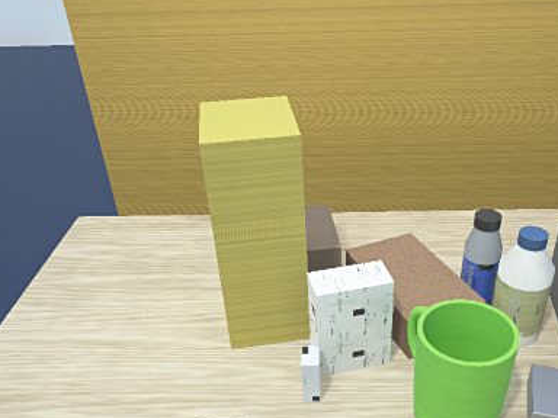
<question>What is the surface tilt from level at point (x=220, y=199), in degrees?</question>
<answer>90</answer>
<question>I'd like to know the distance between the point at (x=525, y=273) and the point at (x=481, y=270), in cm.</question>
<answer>6.5</answer>
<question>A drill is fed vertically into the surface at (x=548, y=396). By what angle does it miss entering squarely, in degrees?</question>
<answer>0</answer>
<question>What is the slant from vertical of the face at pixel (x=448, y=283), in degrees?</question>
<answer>90</answer>
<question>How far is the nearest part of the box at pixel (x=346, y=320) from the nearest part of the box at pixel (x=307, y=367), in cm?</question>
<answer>0.6</answer>
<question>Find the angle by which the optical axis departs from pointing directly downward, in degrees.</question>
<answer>61</answer>
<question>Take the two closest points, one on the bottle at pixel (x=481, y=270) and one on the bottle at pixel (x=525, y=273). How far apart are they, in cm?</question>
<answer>0.9</answer>
